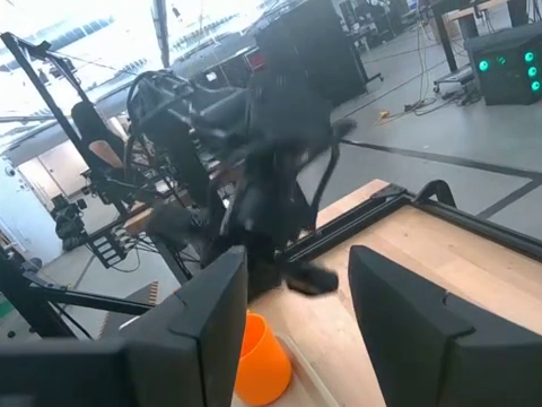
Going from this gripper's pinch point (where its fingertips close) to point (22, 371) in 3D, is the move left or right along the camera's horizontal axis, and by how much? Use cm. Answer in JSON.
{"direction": "left", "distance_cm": 3.3}

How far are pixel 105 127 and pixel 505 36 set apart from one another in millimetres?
3290

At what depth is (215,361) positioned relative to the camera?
0.067 m

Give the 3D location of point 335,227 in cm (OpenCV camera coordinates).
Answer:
(14.1, 5.3, 79.8)

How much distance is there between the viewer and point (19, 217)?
481.2 cm

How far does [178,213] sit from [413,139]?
3542 millimetres

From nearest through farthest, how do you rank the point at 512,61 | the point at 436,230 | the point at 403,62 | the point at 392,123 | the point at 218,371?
1. the point at 218,371
2. the point at 436,230
3. the point at 512,61
4. the point at 392,123
5. the point at 403,62

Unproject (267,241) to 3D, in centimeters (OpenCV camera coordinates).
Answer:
(-0.4, 3.3, 32.1)

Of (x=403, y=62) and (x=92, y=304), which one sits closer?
(x=92, y=304)

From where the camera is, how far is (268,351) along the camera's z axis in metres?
0.464

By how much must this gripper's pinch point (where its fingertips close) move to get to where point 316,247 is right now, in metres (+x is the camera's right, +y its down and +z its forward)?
(0.085, 0.073, 0.655)

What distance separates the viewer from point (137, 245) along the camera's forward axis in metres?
2.103

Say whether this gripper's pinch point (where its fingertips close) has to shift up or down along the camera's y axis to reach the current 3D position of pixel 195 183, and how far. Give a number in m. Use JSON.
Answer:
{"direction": "up", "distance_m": 0.053}

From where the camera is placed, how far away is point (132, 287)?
11.084 ft

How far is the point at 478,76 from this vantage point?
335.8 cm

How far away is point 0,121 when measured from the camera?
454.4cm

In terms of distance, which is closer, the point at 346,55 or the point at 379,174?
the point at 379,174

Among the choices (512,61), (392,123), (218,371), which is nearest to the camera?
(218,371)

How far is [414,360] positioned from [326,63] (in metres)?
5.758

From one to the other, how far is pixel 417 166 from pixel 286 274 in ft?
9.478

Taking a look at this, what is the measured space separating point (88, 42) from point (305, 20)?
291.2 centimetres

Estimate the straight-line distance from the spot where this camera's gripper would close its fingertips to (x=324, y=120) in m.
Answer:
0.227

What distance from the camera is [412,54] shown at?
5.291 m

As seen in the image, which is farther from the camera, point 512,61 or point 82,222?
point 512,61

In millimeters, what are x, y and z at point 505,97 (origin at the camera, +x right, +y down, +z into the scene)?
(2063, -929, 3186)

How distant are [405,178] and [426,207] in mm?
2304

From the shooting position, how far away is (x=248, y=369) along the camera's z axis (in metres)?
0.449
